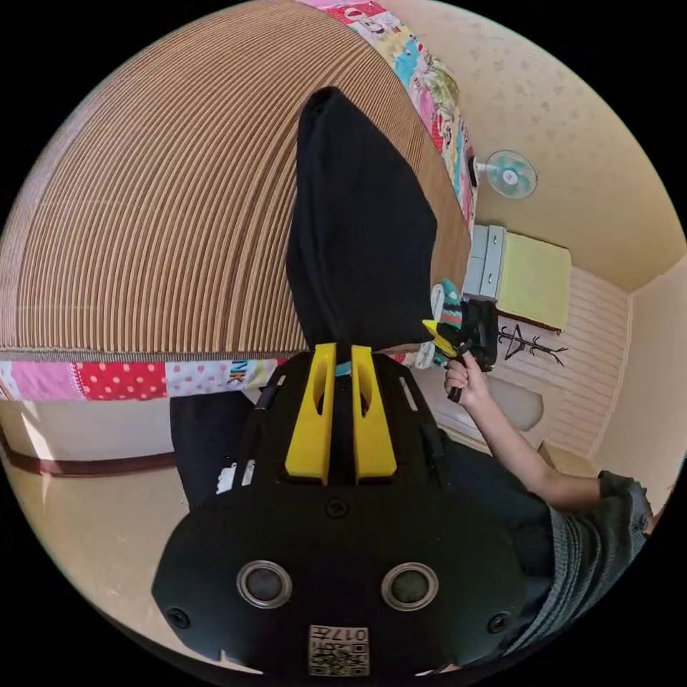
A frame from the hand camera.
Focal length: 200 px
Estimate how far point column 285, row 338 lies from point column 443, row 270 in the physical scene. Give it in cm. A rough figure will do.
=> about 80 cm
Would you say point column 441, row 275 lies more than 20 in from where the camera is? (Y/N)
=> Y
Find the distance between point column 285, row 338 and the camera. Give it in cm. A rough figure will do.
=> about 28 cm
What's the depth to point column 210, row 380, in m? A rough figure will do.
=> about 0.21 m
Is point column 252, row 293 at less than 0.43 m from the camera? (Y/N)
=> Y
